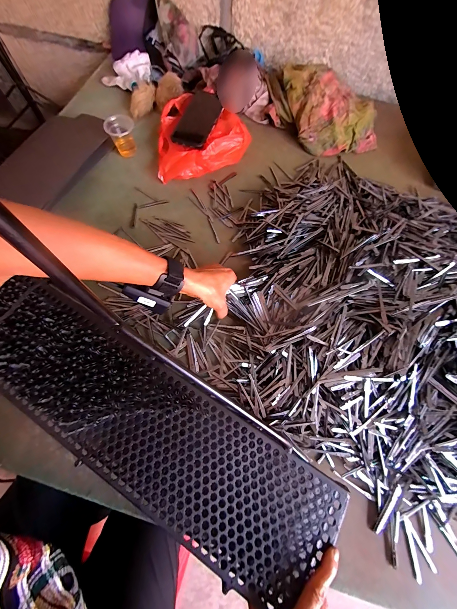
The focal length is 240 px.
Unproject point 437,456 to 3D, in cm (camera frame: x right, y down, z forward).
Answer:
(29.5, 21.4, 33.9)

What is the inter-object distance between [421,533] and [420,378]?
21.2 cm

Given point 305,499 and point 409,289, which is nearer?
point 305,499

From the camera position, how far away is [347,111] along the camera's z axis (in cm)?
57.3

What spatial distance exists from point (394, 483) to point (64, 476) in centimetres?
47.0

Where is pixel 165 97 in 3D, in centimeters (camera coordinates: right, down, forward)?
(-16.3, -53.5, 62.1)

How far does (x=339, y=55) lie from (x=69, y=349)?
0.948 meters

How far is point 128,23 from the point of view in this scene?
0.690 metres

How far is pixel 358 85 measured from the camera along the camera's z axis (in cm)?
69.0

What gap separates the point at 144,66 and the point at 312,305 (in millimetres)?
817

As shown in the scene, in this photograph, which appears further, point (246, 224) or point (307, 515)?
point (246, 224)

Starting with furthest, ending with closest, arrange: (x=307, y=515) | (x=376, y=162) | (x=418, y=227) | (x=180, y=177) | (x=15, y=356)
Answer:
(x=376, y=162)
(x=180, y=177)
(x=418, y=227)
(x=15, y=356)
(x=307, y=515)

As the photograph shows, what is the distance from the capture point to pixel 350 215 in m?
0.451

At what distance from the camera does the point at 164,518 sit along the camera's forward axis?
27.4cm

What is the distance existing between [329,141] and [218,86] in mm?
302

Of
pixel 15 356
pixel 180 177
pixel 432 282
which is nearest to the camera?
pixel 15 356

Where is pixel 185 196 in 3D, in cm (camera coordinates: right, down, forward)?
(-9.7, -24.5, 54.6)

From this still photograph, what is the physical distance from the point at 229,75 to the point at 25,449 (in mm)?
857

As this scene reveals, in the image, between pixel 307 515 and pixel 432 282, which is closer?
pixel 307 515

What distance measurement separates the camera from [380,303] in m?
0.351

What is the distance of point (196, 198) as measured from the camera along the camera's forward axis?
1.788ft

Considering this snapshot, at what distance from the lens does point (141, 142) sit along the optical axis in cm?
59.7

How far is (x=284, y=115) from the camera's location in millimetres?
604
